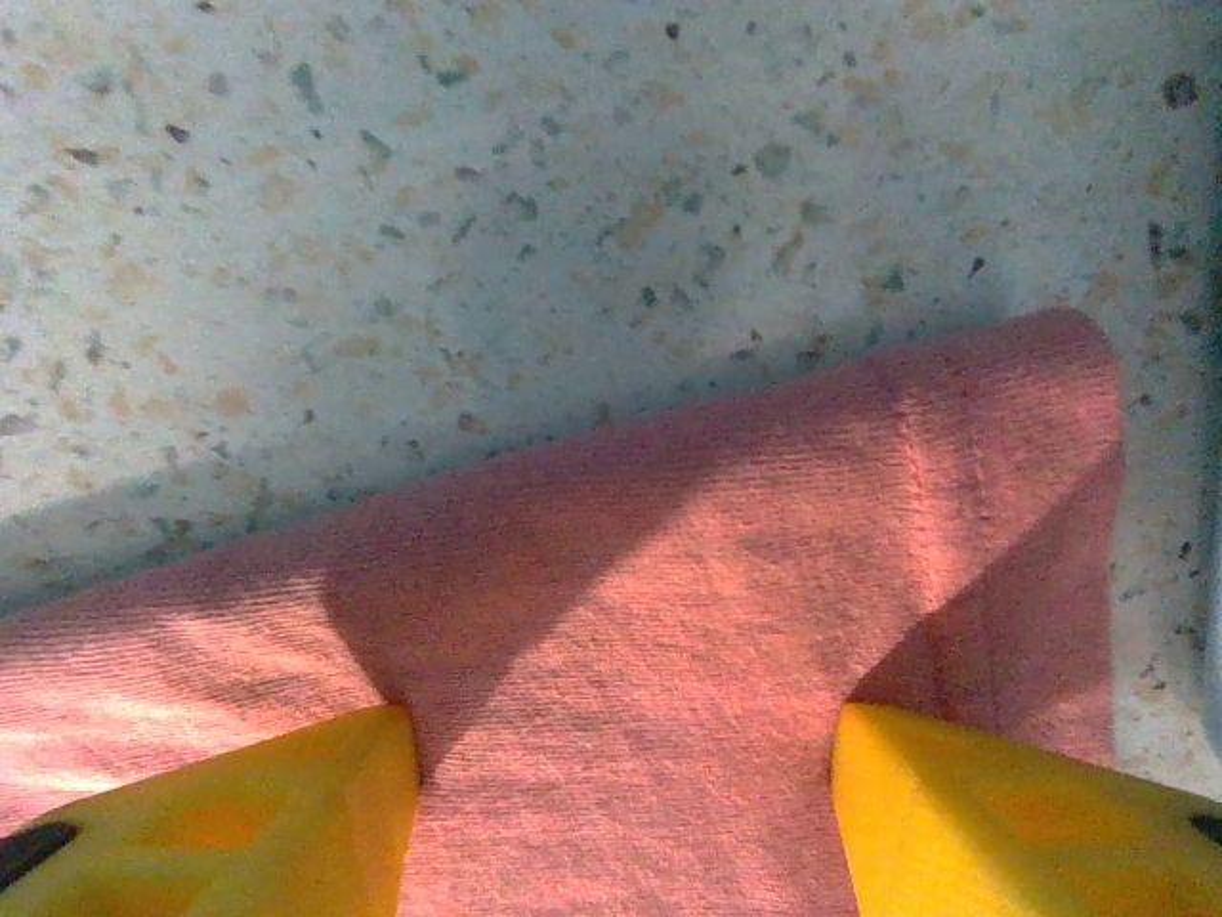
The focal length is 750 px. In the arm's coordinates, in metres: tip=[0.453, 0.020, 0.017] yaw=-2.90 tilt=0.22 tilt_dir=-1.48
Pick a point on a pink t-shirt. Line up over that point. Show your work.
Pink t-shirt: at (669, 574)
Going straight down, the gripper lands at: (625, 743)
Offset right in the picture ~ 0.005 m
Offset up in the picture ~ 0.025 m
Picture right, in the arm's axes = (cos(yaw), sin(yaw)) = (cos(-2.90), sin(-2.90)) = (-0.971, -0.239)
Picture up, in the arm's axes = (-sin(yaw), cos(yaw)) = (0.239, -0.971)
Move = offset right * picture right + offset up * picture up = 0.005 * (-0.971, -0.239) + 0.025 * (0.239, -0.971) = (0.001, -0.025) m
New position = tip + move = (0.453, 0.020) + (0.001, -0.025) = (0.454, -0.005) m
Length of the move = sqrt(0.001**2 + (-0.025)**2) = 0.025 m
Already lined up (within 0.02 m)? 0.025 >= 0.02, so no
